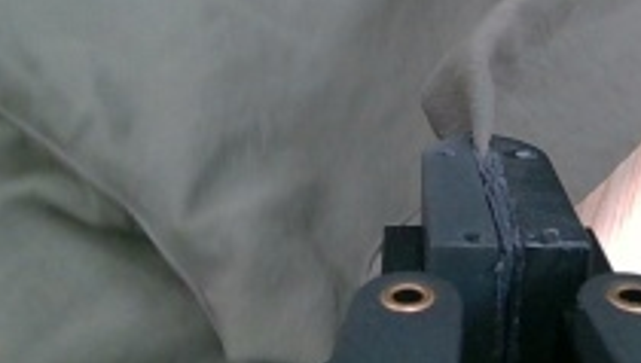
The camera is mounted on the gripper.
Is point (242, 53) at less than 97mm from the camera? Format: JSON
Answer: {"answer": false}
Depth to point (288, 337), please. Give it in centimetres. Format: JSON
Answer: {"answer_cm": 12.7}
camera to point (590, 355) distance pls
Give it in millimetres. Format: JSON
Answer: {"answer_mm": 65}
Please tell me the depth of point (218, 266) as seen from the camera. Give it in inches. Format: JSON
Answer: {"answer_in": 5.3}
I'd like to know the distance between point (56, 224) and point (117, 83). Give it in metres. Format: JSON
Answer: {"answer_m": 0.036}
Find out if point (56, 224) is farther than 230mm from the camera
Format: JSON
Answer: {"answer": false}
